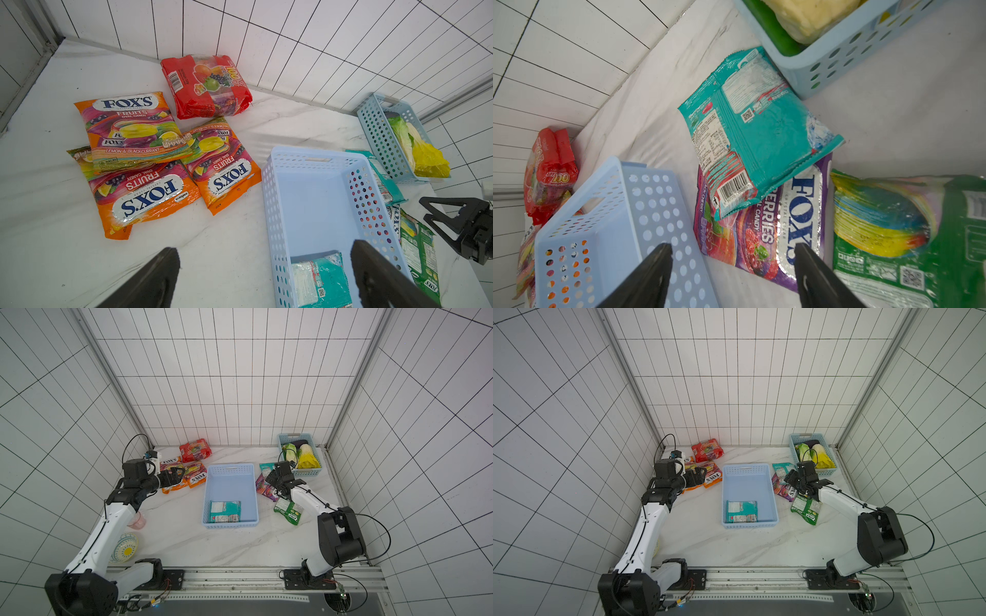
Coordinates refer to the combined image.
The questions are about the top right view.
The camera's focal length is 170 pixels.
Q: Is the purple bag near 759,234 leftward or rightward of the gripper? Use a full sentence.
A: Relative to my fingers, the purple bag near 759,234 is on my right.
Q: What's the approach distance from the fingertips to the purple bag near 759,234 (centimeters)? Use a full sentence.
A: The forward offset of the purple bag near 759,234 from the gripper's fingertips along the gripper's axis is 5.5 cm.
